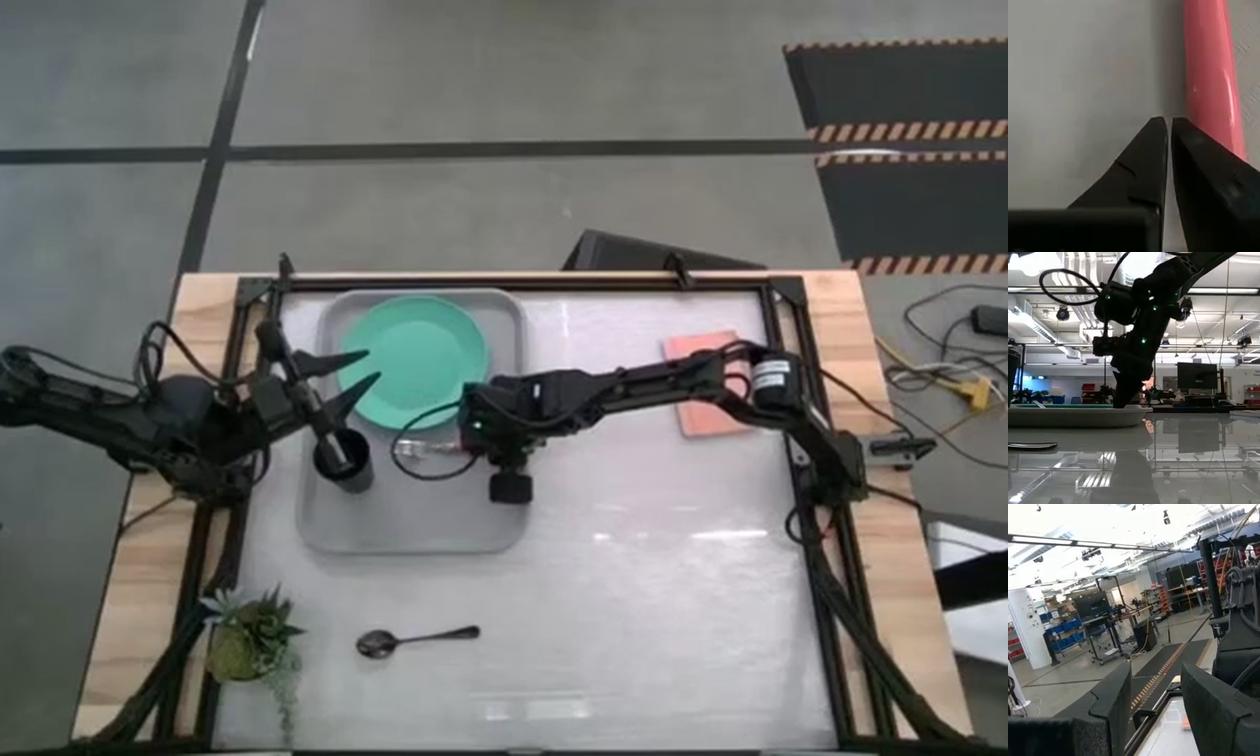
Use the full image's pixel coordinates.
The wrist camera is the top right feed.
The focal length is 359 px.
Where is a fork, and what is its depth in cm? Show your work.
Location: (1210, 35)
Endpoints: (1184, 24), (1228, 19)
Apparent span = sqrt((1228 - 1184)**2 + (24 - 19)**2) = 44 px
True span ~ 1.4 cm
Distance from the camera = focal length * true span / apparent span = 359 * 1.4 / 44 = 11.4 cm
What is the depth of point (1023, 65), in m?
0.12
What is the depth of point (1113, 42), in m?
0.13
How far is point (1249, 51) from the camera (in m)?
0.13
